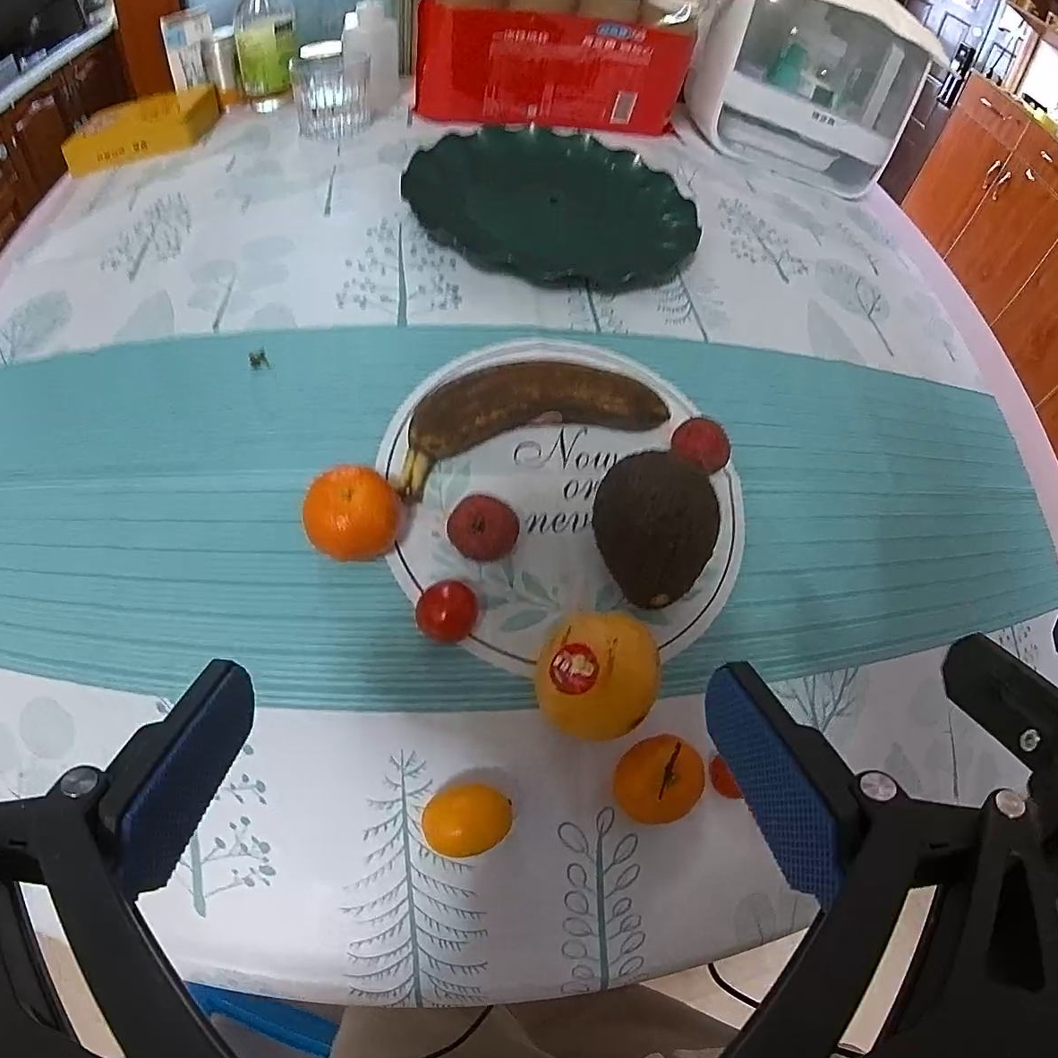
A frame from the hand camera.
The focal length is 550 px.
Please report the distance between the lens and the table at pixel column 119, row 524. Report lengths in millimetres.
262mm
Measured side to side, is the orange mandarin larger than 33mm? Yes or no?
yes
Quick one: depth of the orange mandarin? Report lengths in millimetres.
238mm
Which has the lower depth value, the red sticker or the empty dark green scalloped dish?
the red sticker
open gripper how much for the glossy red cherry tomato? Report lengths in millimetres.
26mm
